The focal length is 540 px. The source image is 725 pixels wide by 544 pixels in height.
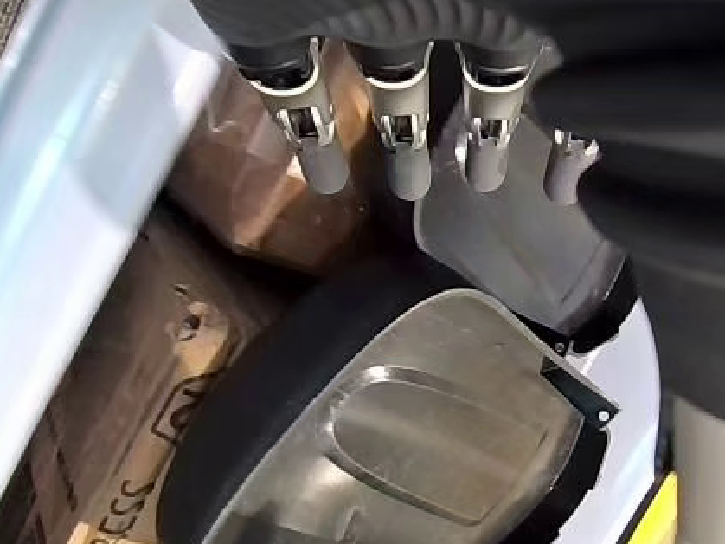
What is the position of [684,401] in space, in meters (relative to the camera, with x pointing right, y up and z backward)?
(0.039, -0.016, -0.060)

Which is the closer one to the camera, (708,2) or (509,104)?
(708,2)

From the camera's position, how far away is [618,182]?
6.0 centimetres

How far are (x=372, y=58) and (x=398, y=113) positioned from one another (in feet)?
0.07

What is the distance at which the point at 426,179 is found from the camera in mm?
192

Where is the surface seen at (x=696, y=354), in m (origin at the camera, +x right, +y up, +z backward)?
(0.037, -0.009, -0.056)

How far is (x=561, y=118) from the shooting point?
0.06 metres

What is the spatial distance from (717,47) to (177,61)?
0.389 ft

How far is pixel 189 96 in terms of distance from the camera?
0.14 meters

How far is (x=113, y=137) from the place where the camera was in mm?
133

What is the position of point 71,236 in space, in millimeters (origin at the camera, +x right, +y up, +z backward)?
(-65, 8, -135)

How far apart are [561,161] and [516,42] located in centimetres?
7.3

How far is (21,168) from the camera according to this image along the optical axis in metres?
0.13

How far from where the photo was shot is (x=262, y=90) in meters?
0.13

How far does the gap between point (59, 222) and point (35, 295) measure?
0.02 metres

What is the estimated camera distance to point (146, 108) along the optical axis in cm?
13.5

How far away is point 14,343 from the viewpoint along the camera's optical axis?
0.448ft

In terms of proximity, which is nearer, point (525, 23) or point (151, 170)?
point (525, 23)

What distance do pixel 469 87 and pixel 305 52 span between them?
50 mm
